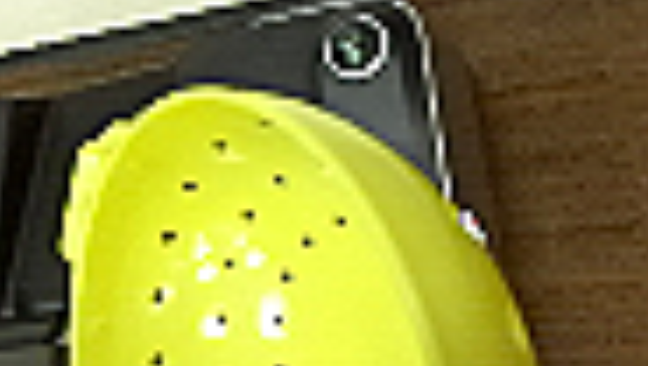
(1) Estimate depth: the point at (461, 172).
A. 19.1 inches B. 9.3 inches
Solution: A
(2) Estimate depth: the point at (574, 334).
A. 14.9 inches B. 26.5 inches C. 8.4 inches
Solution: B
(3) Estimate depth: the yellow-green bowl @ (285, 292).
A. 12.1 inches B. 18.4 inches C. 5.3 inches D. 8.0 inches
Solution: D
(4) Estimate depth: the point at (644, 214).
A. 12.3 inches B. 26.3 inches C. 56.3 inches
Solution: B
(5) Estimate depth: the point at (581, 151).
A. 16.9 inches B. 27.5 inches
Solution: B
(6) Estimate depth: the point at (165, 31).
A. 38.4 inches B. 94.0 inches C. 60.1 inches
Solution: A
